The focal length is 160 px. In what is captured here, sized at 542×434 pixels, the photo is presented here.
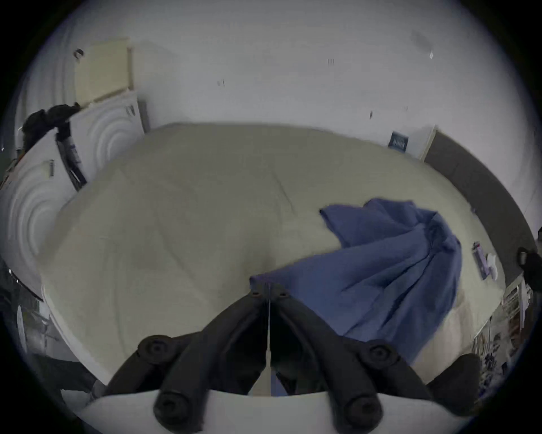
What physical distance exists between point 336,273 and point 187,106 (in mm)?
1216

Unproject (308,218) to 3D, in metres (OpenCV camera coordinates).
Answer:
(0.070, 0.002, 0.298)

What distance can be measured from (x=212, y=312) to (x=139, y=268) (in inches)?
5.94

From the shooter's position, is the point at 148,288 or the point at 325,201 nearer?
the point at 148,288

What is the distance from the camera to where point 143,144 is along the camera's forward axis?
585 mm

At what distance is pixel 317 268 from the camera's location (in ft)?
0.692

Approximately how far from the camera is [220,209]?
0.978 ft

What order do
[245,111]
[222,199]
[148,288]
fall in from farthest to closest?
[245,111] → [222,199] → [148,288]

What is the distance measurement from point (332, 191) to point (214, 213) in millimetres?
273

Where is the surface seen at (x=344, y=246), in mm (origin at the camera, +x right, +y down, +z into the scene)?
(127, 50, 257)

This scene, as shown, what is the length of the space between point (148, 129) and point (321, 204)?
4.521 ft

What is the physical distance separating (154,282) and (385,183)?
0.649 metres

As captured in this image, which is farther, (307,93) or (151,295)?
(307,93)

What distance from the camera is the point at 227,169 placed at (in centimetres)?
40.4

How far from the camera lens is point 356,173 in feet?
1.506

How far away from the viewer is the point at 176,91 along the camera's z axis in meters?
0.720

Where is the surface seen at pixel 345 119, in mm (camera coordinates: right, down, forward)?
(483, -639, 839)

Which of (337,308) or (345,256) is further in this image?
(345,256)

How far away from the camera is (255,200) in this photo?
1.052 ft

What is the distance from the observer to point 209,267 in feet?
0.709

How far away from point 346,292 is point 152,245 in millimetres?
321

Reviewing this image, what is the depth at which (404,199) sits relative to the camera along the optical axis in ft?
1.276

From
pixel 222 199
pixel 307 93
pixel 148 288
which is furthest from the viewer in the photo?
pixel 307 93
